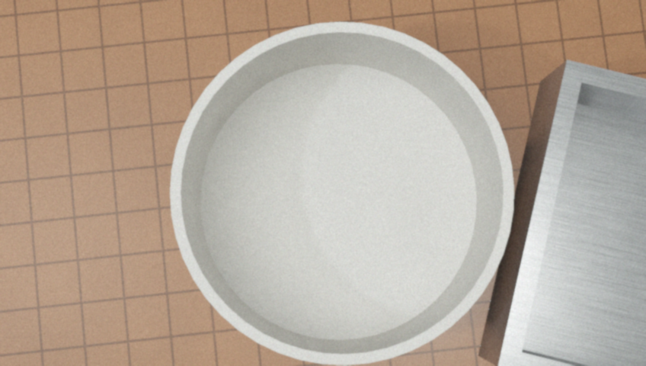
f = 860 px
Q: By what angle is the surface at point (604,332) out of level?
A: 0°.
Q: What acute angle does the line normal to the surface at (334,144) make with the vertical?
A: 0°.
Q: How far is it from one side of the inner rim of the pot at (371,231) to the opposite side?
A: 96 mm.
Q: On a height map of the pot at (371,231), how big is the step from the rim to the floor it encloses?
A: 39 mm.
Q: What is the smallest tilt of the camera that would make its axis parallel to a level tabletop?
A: 85°.
